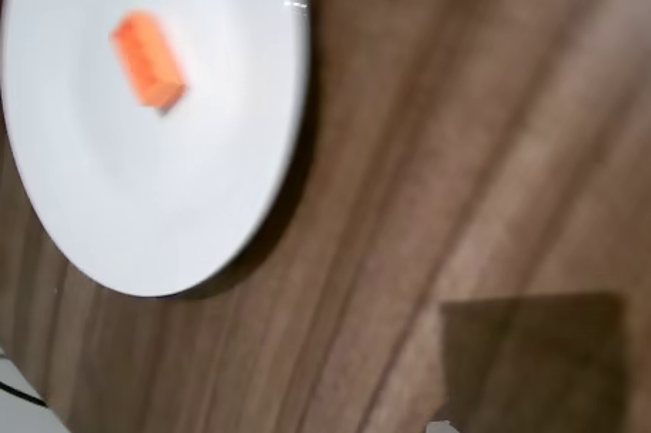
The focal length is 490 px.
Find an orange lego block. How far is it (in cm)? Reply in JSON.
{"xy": [149, 64], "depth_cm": 19.7}
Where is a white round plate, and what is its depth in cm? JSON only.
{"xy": [149, 196], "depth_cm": 22.3}
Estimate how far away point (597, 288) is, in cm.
13.6
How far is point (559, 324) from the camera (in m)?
0.143
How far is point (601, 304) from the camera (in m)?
0.137
